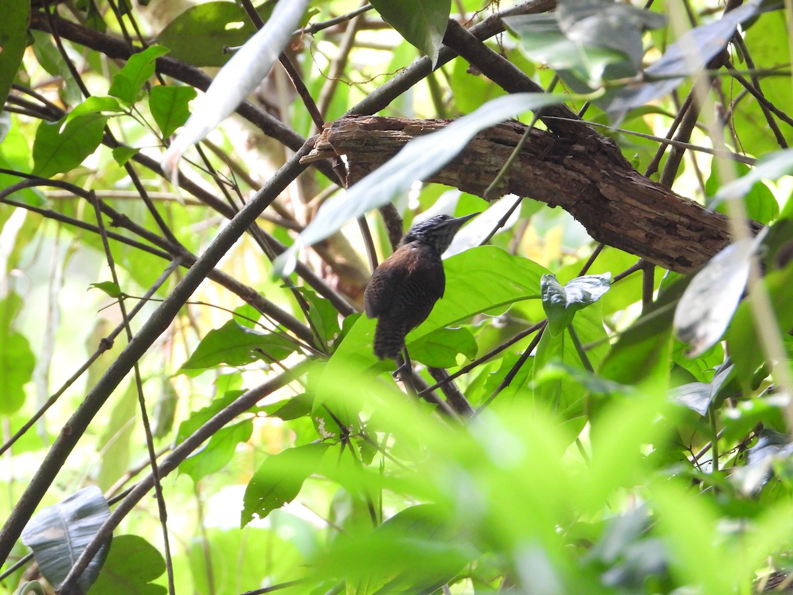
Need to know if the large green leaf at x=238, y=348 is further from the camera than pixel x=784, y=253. yes
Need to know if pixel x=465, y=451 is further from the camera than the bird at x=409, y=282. no
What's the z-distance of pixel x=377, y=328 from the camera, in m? Maybe 0.746 m.
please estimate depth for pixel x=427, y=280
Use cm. Depth: 79.0 cm.
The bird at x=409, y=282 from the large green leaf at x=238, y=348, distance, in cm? About 14.9 cm.
